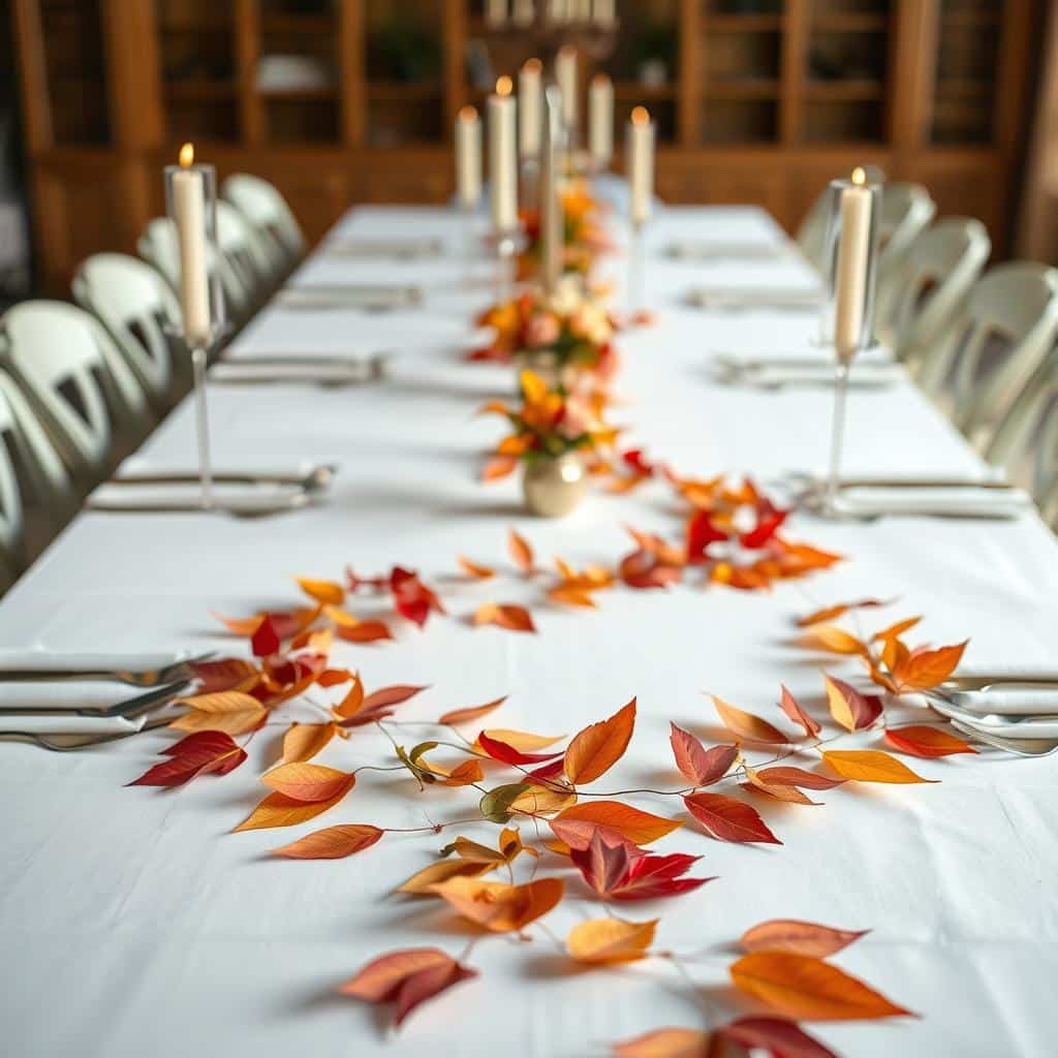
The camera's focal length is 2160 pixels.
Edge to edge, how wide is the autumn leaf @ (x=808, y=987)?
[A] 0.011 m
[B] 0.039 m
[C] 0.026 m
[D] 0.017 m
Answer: [B] 0.039 m
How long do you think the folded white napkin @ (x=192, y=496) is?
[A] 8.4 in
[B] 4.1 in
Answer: [A] 8.4 in
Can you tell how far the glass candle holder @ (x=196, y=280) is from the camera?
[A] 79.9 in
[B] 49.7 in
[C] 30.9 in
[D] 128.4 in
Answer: [A] 79.9 in
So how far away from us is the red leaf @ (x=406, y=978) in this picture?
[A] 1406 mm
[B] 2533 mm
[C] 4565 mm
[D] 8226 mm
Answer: [A] 1406 mm
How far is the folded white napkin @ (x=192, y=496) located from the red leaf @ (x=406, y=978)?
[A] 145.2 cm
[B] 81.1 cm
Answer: [B] 81.1 cm
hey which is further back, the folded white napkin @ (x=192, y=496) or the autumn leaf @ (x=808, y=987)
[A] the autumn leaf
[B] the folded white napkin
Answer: [B] the folded white napkin
